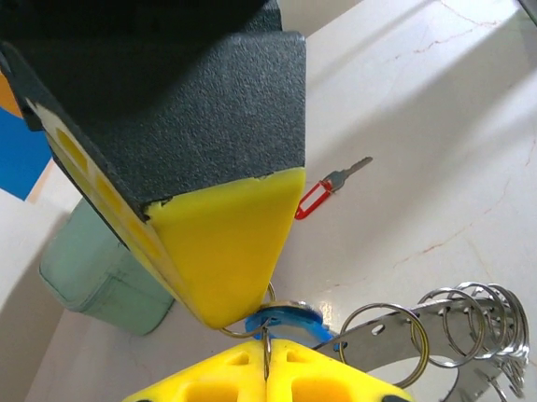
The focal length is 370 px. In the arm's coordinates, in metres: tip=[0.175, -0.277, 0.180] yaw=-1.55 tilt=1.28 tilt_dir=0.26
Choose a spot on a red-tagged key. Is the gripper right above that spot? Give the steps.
Red-tagged key: pixel (317, 198)
Spot straight below the gripper: (268, 359)
Offset right in the image ≈ -0.058 m (measured in the arm's xy plane; from this camera angle, the point appears right of the landing spot)
Offset up in the image ≈ 0.226 m
Image right, in the arm's axes = (cos(yaw), sin(yaw)) = (cos(-1.55), sin(-1.55)) = (0.021, -1.000)
Image up, in the arm's axes = (-sin(yaw), cos(yaw)) = (1.000, 0.021)
Move = offset right · image right + offset up · image up = -0.058 · (0.021, -1.000) + 0.226 · (1.000, 0.021) = (0.225, 0.063) m
Target = tip + move = (0.175, -0.277) + (0.225, 0.063) = (0.400, -0.214) m
Distance to move = √(0.225² + 0.063²) = 0.234 m
Lined up (within 0.02 m)? 0.234 ≥ 0.02, so no
